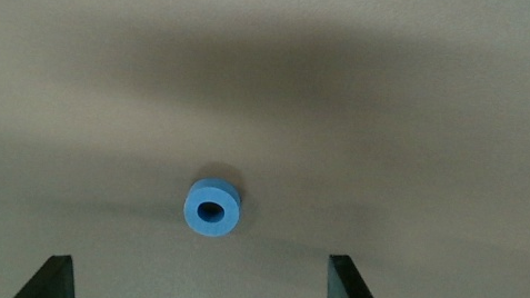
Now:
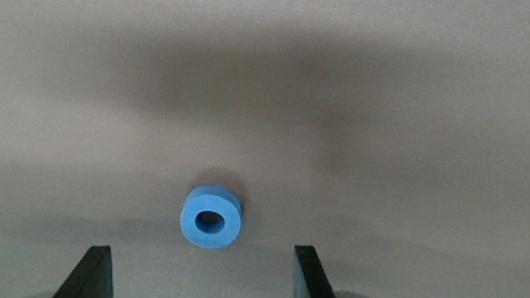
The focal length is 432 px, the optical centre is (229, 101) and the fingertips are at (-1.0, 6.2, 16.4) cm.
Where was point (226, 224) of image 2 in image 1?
[226, 214]
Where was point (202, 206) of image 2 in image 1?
[204, 197]
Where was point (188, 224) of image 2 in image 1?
[191, 213]
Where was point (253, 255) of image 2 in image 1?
[252, 242]
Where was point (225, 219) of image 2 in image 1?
[224, 210]
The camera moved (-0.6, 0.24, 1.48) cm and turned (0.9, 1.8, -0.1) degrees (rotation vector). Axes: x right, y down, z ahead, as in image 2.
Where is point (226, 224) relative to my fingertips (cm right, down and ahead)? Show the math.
Same point in image 1: (226, 214)
Lens distortion: small
Corrected for the turn = (226, 214) rotated by (-0.9, -1.8, 0.1) degrees = (212, 221)
Parallax in x = 212 - 226 = -14 px
Pixels from centre = 212 - 229 = -17 px
Depth = (focal length × move right - pixels from centre × move ahead) / parallax = (432 × (-0.6) - (-17) × 1.48) / (-14) = (-259.2 - (-25.16)) / (-14) = -234.04 / (-14) = 16.7 cm
Right of the camera = (x - centre x) × depth / focal length = (226 - 229) × 16.7 / 432 = -0.1 cm
Down from the camera = (y - centre y) × depth / focal length = (224 - 101) × 16.7 / 432 = 4.8 cm
From the fingertips = (right, down, depth) - fingertips = (-0.1, 4.8, 16.7) - (-1.0, 6.2, 16.4) = (0.9, -1.4, 0.3) cm
Between the fingers? maybe
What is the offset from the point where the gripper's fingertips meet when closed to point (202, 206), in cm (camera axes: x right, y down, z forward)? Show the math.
Same point in image 1: (204, 197)
Lens distortion: small
Corrected for the turn = (204, 197) rotated by (-0.9, -1.8, 0.1) degrees = (190, 204)
Parallax in x = 190 - 202 = -12 px
Pixels from centre = 190 - 229 = -39 px
Depth = (focal length × move right - pixels from centre × move ahead) / parallax = (432 × (-0.6) - (-39) × 1.48) / (-12) = (-259.2 - (-57.72)) / (-12) = -201.48 / (-12) = 16.8 cm
Right of the camera = (x - centre x) × depth / focal length = (202 - 229) × 16.8 / 432 = -1.1 cm
Down from the camera = (y - centre y) × depth / focal length = (206 - 101) × 16.8 / 432 = 4.1 cm
From the fingertips = (right, down, depth) - fingertips = (-1.1, 4.1, 16.8) - (-1.0, 6.2, 16.4) = (-0.1, -2.1, 0.4) cm
Between the fingers? no
